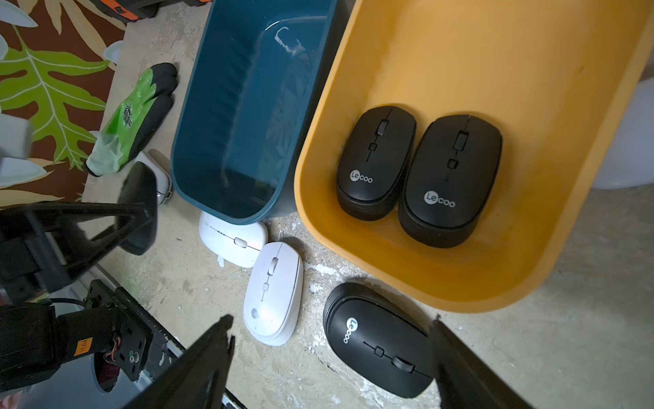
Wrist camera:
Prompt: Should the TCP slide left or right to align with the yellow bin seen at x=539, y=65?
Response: right

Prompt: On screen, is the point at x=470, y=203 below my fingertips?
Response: no

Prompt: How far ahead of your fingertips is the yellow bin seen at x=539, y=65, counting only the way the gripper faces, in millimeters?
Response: 135

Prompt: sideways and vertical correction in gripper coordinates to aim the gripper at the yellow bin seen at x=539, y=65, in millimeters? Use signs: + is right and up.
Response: 159, 97

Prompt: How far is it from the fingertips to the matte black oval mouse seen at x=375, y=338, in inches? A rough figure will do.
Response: 4

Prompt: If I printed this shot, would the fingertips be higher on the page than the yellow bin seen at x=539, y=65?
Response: no

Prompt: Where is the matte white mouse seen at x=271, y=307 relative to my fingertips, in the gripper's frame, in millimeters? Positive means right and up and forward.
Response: -54, -98, 96

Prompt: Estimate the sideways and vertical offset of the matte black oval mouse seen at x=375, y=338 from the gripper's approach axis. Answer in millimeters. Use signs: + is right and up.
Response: 40, -85

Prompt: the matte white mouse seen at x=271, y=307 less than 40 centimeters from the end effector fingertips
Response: yes

